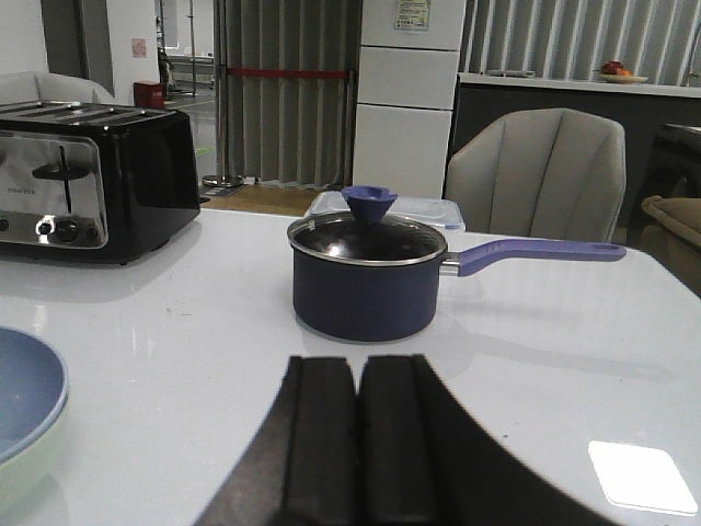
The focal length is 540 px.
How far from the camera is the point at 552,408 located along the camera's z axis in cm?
46.5

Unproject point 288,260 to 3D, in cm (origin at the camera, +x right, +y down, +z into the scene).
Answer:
(-8.2, 1.4, 75.2)

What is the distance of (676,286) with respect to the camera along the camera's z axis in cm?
74.6

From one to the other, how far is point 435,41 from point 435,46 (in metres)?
0.029

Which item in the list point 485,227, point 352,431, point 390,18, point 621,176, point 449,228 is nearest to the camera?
point 352,431

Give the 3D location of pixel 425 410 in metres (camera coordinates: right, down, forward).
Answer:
(0.014, 0.028, 0.096)

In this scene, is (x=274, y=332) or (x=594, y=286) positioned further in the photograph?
(x=594, y=286)

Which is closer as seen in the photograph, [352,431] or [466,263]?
[352,431]

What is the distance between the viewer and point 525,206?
1595 millimetres

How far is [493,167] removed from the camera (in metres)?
1.588

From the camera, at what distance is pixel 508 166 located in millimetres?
1584

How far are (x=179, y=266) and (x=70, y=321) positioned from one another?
169 mm

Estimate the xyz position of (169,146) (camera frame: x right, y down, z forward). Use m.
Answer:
(-0.247, -0.144, 0.753)

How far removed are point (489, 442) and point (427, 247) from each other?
19.33 inches

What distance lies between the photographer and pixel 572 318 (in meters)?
0.636

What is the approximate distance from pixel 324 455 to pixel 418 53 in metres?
3.286

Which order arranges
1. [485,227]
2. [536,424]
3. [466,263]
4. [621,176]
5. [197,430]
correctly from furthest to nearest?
1. [485,227]
2. [621,176]
3. [466,263]
4. [536,424]
5. [197,430]

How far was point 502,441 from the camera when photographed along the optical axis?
42.2 cm

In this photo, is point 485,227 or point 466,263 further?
point 485,227

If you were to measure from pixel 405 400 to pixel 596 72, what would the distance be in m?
4.111

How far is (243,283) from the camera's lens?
669 mm

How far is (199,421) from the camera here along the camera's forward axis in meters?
0.421

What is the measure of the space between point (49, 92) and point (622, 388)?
1723 millimetres
